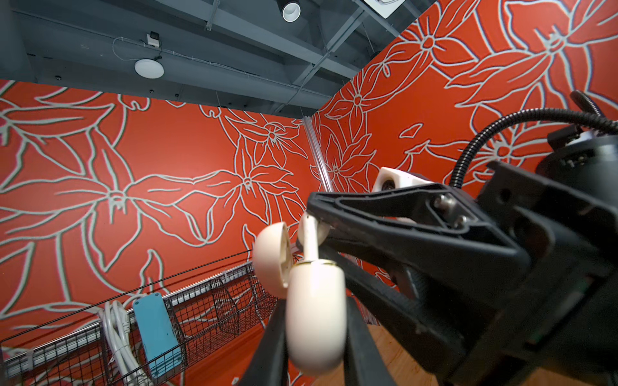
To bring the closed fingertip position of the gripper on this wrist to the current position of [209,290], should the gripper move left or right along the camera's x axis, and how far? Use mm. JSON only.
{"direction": "left", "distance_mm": 286}

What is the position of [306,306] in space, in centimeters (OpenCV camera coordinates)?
(-0.2, 3.6, 7.0)

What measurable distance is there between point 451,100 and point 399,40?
0.28 metres

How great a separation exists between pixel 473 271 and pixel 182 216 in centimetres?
70.3

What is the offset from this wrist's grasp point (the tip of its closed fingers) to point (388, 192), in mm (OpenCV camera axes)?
(46, -47, 38)

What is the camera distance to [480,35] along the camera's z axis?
616 millimetres

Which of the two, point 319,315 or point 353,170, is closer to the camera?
point 319,315

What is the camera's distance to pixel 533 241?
2.84 inches

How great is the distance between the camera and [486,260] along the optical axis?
0.247 ft

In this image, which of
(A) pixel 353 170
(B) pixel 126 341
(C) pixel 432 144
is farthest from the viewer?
(A) pixel 353 170

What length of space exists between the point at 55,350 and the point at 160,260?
20.6 cm

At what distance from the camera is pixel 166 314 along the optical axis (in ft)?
1.50

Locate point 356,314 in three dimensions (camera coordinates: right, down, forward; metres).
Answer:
(0.016, 0.045, 0.082)

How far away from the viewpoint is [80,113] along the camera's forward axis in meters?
0.54

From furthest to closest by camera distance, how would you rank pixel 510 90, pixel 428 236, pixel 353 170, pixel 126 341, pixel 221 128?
1. pixel 353 170
2. pixel 221 128
3. pixel 510 90
4. pixel 126 341
5. pixel 428 236

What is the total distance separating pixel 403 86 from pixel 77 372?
1086mm

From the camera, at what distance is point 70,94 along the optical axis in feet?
1.77

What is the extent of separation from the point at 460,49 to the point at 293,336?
0.85 m

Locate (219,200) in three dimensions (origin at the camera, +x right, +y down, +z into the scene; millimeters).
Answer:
(-310, 46, 705)

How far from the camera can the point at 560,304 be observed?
71mm

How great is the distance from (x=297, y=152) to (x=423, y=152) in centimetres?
52.4

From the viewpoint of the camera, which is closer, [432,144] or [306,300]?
[306,300]

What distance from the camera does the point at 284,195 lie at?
88.3 cm

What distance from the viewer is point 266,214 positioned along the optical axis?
31.62 inches

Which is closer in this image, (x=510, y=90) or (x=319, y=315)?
(x=319, y=315)

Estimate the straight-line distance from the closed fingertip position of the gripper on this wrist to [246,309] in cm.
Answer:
63.6

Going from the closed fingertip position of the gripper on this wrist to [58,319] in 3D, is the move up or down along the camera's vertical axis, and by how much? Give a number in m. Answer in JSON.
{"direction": "down", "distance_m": 0.188}
